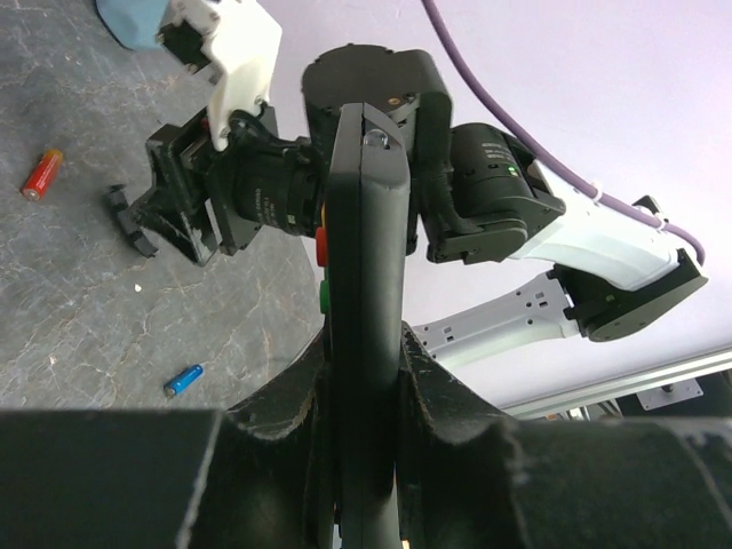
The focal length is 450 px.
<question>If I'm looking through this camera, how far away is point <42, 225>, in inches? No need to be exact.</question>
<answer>Approx. 11 in.</answer>
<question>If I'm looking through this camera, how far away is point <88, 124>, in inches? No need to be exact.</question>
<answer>Approx. 14 in.</answer>
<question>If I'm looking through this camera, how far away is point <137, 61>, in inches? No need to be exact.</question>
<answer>Approx. 18 in.</answer>
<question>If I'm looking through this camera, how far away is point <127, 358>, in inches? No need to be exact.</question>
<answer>Approx. 12 in.</answer>
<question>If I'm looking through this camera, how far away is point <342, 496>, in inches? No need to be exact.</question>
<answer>Approx. 4 in.</answer>
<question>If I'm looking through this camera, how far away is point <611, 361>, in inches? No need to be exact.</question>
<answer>Approx. 32 in.</answer>
